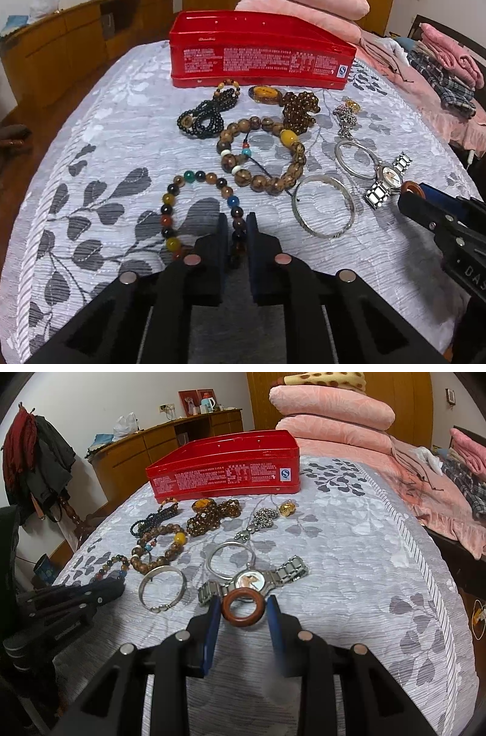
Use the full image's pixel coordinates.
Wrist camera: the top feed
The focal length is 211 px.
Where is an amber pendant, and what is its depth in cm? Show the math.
Location: (265, 93)
Edge pixels: (248, 92), (282, 97)
Size in the image = sqrt((282 - 248)^2 + (97 - 92)^2) = 34 px
Physical size ≈ 3.8 cm
Distance from the camera = focal length * physical size / size in the image = 211 * 3.8 / 34 = 23.6 cm
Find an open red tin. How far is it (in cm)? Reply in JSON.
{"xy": [260, 52], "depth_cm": 21.2}
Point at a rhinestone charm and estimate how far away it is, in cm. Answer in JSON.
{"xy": [345, 117], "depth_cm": 21.7}
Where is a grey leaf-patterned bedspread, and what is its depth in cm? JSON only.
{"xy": [106, 144], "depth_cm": 16.1}
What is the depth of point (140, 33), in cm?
167.0
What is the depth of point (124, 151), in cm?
15.8
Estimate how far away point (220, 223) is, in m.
0.11
